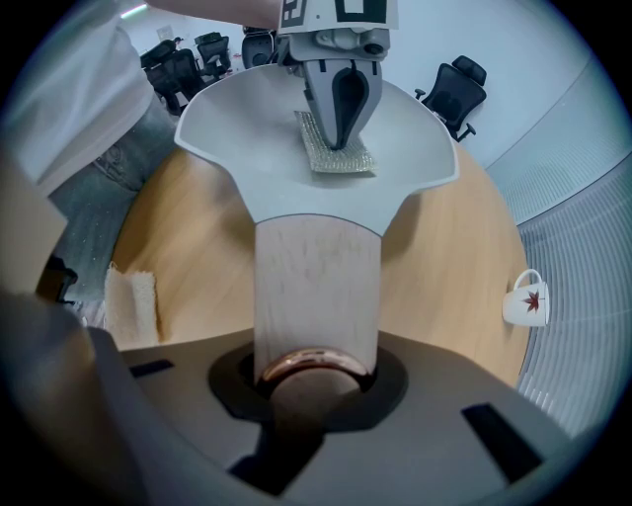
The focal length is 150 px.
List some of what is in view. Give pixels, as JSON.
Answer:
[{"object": "pale cloth", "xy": [133, 306]}]

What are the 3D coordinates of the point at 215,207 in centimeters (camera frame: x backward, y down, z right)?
(-16.4, -5.2, -12.6)

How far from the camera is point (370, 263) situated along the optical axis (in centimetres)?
6.7

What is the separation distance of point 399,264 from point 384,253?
2.4 cm

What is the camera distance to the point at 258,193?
0.074m

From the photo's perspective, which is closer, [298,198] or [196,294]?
[298,198]

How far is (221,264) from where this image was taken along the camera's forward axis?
148 mm

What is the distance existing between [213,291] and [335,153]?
21.4 centimetres

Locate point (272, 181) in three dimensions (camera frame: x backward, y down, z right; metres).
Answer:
(-0.079, -0.038, -0.025)

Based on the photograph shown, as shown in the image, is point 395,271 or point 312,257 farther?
point 395,271

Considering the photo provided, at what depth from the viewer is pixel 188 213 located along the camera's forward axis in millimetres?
160

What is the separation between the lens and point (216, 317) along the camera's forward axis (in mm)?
133

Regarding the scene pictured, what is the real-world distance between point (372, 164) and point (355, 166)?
28mm

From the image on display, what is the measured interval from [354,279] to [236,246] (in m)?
0.140

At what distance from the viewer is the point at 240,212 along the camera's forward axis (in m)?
0.165

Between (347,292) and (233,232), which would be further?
(233,232)

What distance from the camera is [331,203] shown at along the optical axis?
74 millimetres

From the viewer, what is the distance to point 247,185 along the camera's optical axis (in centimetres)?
7.6
